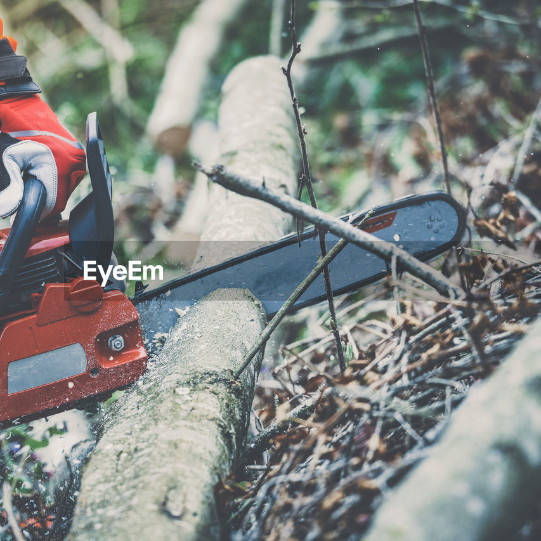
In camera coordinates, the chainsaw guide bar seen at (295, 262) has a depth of 71 centimeters.
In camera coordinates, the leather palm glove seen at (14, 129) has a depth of 61 centimeters.
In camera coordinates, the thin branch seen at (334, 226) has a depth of 54 centimeters.
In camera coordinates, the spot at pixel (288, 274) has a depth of 72 centimeters.
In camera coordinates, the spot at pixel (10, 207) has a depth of 58 centimeters.
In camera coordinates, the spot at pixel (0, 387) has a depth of 62 centimeters.
